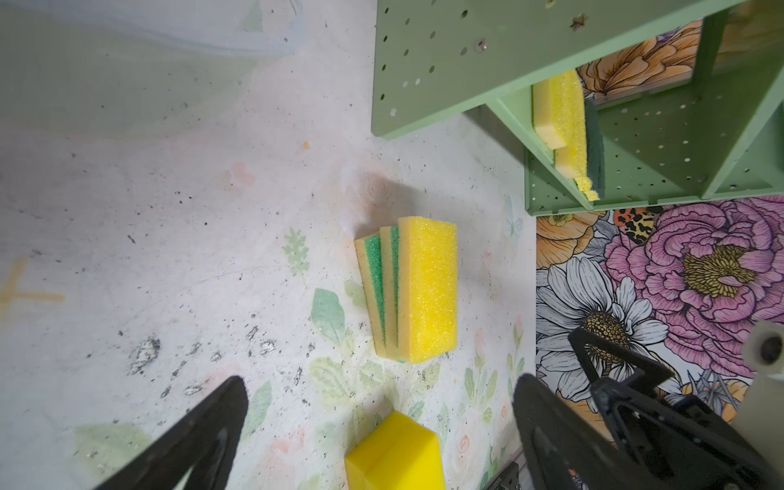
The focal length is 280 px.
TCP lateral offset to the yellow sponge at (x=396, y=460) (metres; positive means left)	-0.014
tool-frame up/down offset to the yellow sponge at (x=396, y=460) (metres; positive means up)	-0.179
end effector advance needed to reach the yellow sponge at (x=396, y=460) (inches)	2.7
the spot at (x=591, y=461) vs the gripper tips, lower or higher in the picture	lower
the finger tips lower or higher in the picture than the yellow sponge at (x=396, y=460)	higher
